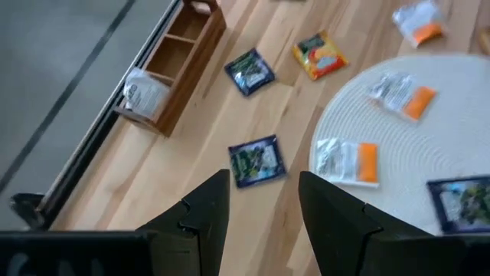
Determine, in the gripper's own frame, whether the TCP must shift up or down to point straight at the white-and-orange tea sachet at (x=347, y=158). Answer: down
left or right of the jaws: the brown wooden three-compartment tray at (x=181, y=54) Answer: left
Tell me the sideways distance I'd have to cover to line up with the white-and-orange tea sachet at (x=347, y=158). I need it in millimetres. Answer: right 129 mm
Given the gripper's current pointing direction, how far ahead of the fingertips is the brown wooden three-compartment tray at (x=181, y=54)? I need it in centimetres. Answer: 38.3 cm
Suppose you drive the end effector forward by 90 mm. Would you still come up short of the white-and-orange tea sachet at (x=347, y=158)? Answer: yes
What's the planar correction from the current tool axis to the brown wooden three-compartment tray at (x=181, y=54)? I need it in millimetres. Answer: left 132 mm and up 48 mm
